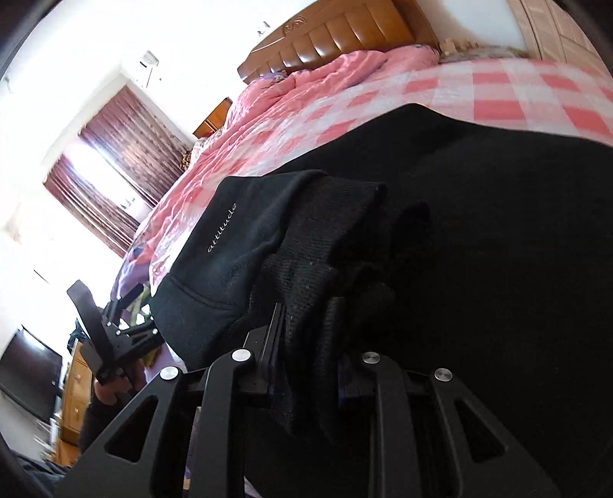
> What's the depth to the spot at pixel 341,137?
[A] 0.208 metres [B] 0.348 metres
A
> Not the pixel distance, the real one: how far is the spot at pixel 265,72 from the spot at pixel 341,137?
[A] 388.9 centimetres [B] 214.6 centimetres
B
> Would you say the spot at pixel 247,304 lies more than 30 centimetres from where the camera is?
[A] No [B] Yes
A
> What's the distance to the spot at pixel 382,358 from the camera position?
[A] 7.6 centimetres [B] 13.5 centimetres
A
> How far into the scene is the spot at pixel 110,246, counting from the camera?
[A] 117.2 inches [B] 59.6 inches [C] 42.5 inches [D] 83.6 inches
A
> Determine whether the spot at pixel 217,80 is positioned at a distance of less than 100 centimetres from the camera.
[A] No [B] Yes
A
